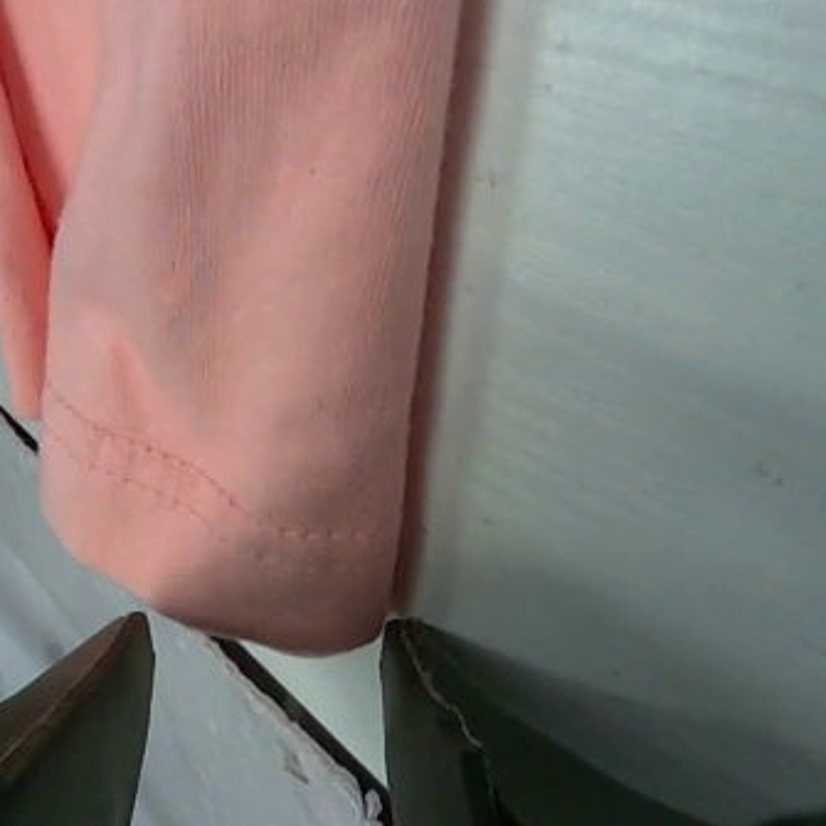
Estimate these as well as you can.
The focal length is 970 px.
- What advance is still needed to bring the fingertips level with the cloth at (x=168, y=134)? In cm, please. Just the number.
= 1.4
